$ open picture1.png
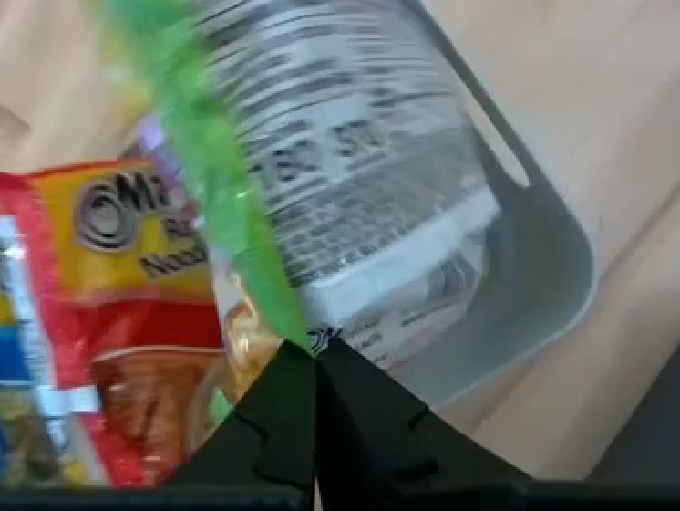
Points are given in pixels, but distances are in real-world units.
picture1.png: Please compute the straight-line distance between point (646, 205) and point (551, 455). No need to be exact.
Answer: Around 11 cm, point to point.
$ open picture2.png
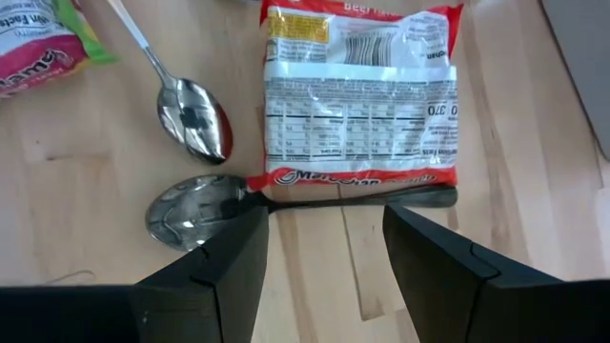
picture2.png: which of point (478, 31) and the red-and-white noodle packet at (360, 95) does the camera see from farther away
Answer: Point (478, 31), it's more distant.
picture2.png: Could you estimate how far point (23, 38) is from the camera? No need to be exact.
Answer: Point (23, 38) sits about 13 cm away.
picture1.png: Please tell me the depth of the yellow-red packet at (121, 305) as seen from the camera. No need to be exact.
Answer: Maybe 16 cm.
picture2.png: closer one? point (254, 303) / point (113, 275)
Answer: That would be point (254, 303).
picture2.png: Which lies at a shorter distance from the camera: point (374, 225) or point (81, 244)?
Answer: Point (81, 244), by the look of it.
